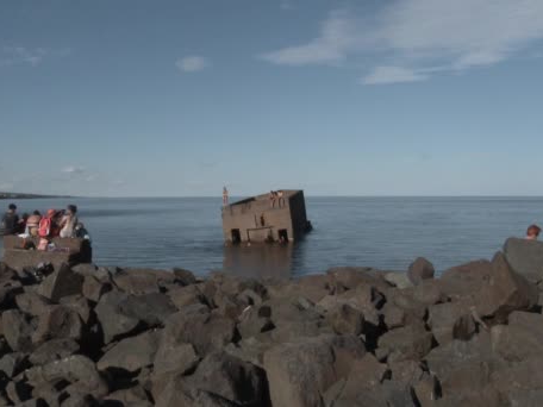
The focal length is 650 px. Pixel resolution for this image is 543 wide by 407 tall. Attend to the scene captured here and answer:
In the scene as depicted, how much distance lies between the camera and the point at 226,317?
23.0 ft

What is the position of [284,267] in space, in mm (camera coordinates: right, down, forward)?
(526, 2716, 27881)

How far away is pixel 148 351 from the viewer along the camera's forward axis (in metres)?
6.44

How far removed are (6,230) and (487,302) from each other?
15.9 m

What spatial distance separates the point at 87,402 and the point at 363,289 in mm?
3937

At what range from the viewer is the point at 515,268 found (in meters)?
8.54

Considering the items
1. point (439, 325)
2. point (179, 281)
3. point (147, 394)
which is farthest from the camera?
point (179, 281)

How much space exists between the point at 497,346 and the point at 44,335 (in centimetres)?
453

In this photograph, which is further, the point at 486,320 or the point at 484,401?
the point at 486,320

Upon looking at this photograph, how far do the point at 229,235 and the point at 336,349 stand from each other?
3316cm

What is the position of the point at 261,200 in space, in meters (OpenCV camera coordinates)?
(-0.62, -0.18, 39.54)

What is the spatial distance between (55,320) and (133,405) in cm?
192

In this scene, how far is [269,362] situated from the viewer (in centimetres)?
545

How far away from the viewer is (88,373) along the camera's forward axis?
5821 mm

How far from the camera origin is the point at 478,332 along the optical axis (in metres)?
6.72

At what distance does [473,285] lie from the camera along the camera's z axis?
26.8ft

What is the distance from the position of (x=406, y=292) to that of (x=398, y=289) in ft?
2.09

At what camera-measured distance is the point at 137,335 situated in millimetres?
7209

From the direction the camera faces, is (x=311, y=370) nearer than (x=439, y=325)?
Yes

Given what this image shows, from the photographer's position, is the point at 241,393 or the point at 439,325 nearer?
the point at 241,393

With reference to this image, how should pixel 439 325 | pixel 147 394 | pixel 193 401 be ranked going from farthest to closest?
1. pixel 439 325
2. pixel 147 394
3. pixel 193 401

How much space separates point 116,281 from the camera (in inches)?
386

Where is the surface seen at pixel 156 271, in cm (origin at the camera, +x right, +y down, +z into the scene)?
(-193, 115, 1087)
